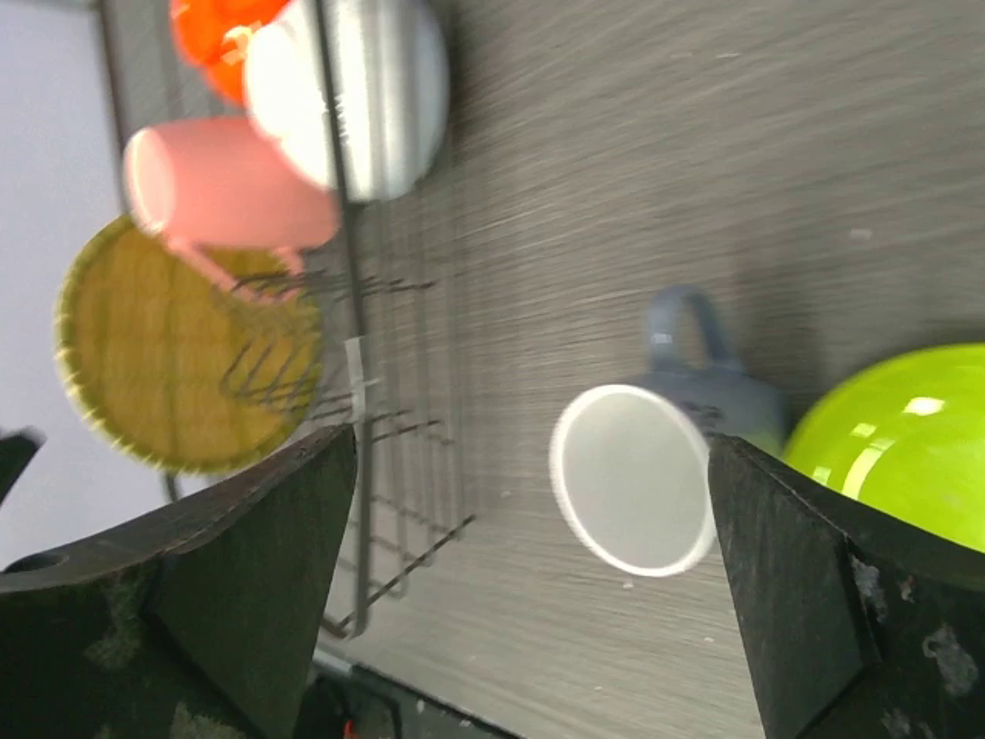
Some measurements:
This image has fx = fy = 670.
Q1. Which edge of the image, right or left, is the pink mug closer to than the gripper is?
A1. left

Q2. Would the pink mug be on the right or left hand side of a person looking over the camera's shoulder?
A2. left

